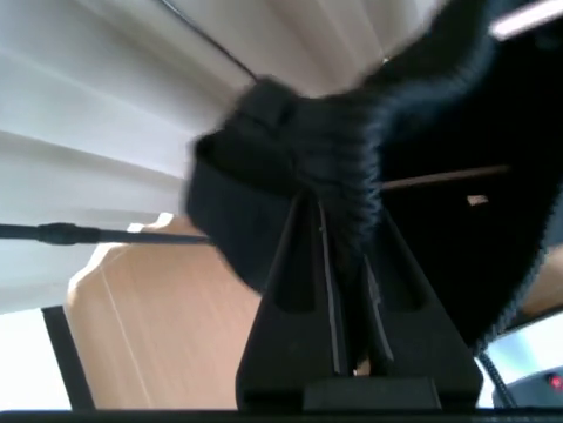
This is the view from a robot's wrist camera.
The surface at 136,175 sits 116.0 centimeters from the camera.
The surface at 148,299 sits 162.1 centimeters from the camera.
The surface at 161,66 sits 81.9 centimeters from the camera.
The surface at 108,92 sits 82.2 centimeters from the camera.
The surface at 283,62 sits 98.7 centimeters from the camera.
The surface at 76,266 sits 160.8 centimeters from the camera.
